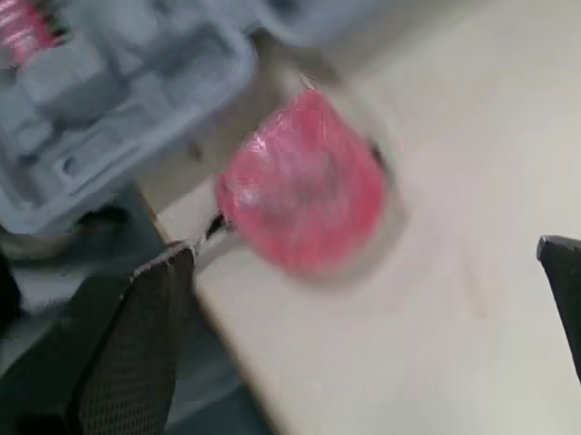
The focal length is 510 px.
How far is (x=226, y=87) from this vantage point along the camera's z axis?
0.19 m

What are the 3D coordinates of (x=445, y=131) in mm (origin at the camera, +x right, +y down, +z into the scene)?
(61, -34, 197)

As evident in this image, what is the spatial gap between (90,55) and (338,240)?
12.5 cm

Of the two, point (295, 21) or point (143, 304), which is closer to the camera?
point (143, 304)

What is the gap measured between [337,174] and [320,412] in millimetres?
90

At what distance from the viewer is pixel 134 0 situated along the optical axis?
208 mm

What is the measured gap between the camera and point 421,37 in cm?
20.1

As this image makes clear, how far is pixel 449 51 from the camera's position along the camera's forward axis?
7.83 inches

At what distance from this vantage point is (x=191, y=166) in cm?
21.0

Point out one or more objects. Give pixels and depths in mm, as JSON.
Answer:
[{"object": "tape measure", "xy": [302, 181], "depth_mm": 189}]

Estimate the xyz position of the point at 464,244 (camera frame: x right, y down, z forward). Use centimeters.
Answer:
(6.7, 1.0, 19.0)

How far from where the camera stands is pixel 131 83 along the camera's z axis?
0.21 m

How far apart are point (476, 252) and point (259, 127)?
0.10 m

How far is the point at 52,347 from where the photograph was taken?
2.54 inches

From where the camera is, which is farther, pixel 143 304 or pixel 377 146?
pixel 377 146

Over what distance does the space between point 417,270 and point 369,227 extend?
2.7 cm

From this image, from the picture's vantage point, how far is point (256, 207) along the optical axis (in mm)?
191
